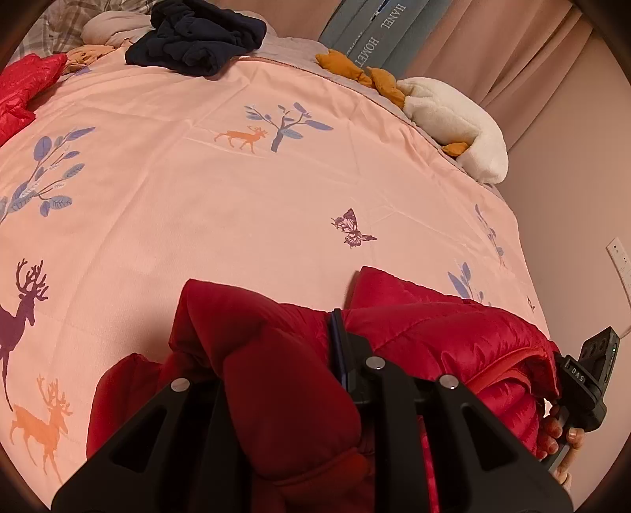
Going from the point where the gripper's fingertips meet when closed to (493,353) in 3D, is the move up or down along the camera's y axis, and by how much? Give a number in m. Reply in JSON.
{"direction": "down", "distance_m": 0.019}

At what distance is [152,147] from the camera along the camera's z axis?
0.206 metres

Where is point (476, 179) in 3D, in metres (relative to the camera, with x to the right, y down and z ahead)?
(0.537, -0.253, 0.639)

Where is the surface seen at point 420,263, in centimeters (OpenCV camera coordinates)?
(14.2, 1.0, 29.9)

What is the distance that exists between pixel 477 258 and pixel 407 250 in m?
0.234

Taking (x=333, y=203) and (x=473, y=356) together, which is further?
(x=333, y=203)

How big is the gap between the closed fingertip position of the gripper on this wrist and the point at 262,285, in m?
0.067

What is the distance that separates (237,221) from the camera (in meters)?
0.207

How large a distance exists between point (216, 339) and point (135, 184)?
0.190 metres

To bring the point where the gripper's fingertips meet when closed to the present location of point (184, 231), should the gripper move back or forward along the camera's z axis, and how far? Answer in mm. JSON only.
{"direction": "forward", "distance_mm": 45}

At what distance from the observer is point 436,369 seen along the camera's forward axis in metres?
0.094

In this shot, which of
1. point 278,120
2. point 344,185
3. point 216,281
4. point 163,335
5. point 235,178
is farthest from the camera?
point 278,120

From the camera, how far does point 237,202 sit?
0.718ft

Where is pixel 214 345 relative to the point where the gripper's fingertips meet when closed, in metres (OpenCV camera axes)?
(-0.033, -0.005, -0.058)

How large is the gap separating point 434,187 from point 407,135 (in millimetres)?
145

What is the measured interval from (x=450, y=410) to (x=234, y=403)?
61mm

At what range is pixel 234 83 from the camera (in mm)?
398

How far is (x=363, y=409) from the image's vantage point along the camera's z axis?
6.3 cm

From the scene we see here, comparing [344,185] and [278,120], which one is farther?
[278,120]

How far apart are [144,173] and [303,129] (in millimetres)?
275

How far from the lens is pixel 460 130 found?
1.914ft

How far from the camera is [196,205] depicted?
0.194 meters

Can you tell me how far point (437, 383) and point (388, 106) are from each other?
650 millimetres

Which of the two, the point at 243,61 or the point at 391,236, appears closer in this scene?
the point at 391,236

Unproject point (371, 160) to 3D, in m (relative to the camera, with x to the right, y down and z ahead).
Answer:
(0.109, -0.178, 0.419)

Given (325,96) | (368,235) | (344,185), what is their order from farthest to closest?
1. (325,96)
2. (344,185)
3. (368,235)

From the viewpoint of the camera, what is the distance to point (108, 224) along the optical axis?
5.62 inches
